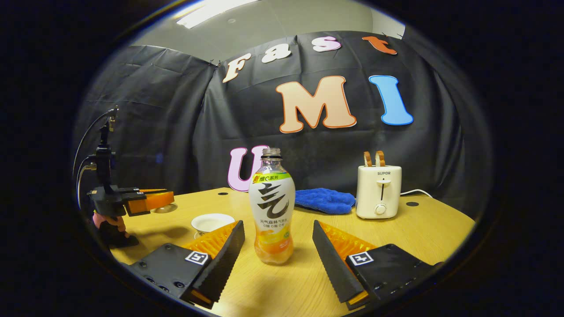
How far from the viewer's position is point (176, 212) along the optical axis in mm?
369

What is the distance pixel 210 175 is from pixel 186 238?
0.815 m

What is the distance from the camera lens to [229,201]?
601 millimetres

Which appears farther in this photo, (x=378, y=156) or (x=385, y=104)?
(x=385, y=104)

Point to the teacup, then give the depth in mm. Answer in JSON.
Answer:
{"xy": [213, 221], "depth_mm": 253}

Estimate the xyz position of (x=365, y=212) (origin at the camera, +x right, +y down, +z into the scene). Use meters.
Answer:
(0.239, 0.166, 0.334)

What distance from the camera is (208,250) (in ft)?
0.251

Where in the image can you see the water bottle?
[271, 207]

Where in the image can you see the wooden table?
(422,229)

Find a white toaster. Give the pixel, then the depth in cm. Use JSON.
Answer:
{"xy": [379, 192], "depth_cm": 31.3}

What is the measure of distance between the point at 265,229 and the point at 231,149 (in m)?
0.886

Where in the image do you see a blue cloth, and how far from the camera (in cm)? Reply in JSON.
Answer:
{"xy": [325, 200], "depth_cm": 47.3}

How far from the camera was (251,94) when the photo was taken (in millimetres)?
883

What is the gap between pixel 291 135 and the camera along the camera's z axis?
771 mm

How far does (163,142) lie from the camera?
77.7 centimetres

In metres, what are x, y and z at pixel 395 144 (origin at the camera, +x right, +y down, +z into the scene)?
(0.574, -0.103, 0.543)

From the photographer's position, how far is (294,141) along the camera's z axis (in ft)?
2.516

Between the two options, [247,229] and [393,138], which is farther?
[393,138]

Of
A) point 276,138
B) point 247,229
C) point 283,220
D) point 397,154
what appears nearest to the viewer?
point 283,220

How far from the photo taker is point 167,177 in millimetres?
785

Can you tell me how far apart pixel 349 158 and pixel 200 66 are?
1.712 m

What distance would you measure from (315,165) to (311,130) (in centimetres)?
21.2
